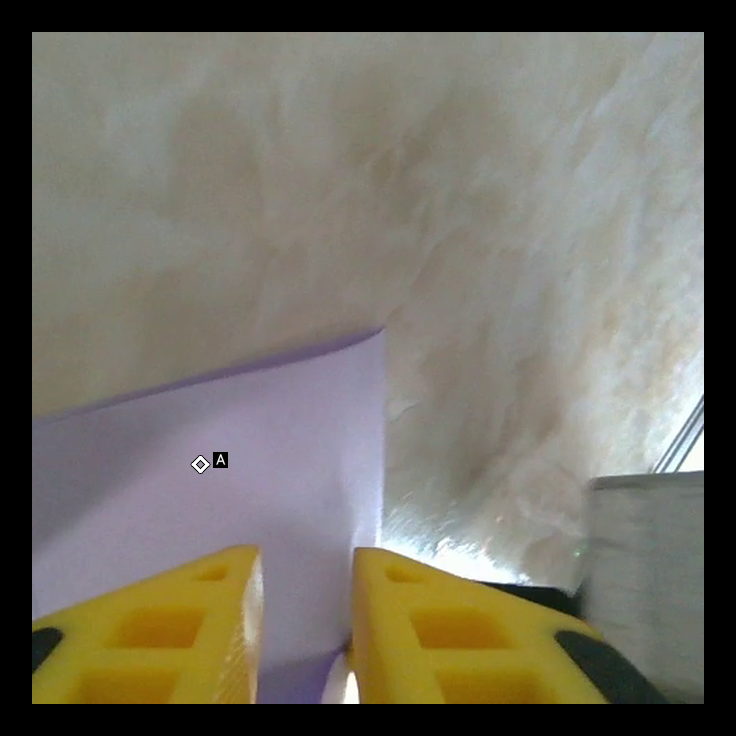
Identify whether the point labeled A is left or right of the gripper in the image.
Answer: left
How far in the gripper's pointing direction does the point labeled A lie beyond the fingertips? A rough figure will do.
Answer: around 28 mm
